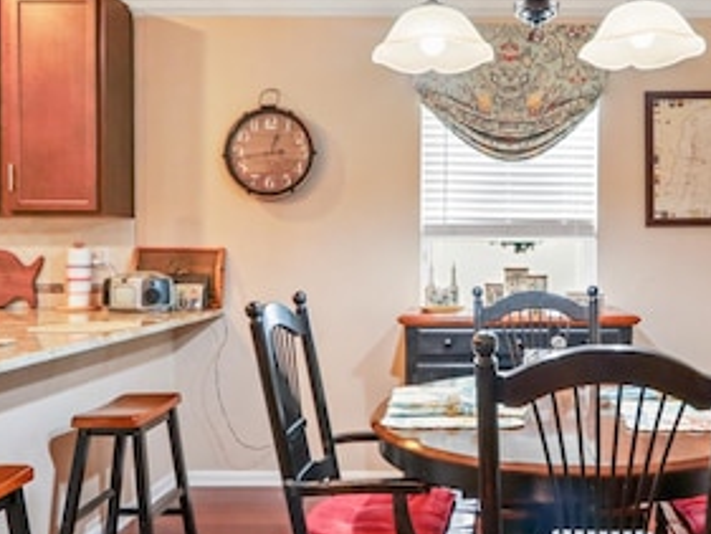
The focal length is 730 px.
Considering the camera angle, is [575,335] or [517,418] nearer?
[517,418]

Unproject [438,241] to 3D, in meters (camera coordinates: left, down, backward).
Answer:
(-0.47, -0.14, -3.94)

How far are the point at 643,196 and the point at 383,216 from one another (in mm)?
1394

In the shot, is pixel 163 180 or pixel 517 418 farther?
pixel 163 180

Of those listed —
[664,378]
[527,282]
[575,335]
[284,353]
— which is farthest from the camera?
[527,282]

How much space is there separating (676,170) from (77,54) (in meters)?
3.04

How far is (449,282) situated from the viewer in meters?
3.93

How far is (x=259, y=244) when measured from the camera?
4.10 metres

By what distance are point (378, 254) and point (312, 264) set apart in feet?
1.17

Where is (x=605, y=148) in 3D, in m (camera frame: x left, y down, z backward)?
(-1.34, -0.63, -3.71)

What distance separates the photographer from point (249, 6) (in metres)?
4.05

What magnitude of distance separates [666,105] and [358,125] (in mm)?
1642

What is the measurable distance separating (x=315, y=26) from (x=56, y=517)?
2.56 m

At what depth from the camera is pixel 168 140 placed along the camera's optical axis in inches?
164

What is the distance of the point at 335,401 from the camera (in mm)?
4001

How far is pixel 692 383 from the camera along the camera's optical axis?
1.14 m

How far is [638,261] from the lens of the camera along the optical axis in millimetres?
3681

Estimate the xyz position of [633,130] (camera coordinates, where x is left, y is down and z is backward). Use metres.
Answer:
(-1.48, -0.73, -3.67)

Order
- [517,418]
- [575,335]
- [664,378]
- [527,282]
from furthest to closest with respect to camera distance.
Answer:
[527,282] → [575,335] → [517,418] → [664,378]

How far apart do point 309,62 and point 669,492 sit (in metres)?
3.15

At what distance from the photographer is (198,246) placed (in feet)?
13.7

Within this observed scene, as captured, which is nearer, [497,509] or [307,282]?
[497,509]

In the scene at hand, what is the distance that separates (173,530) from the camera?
3528 millimetres
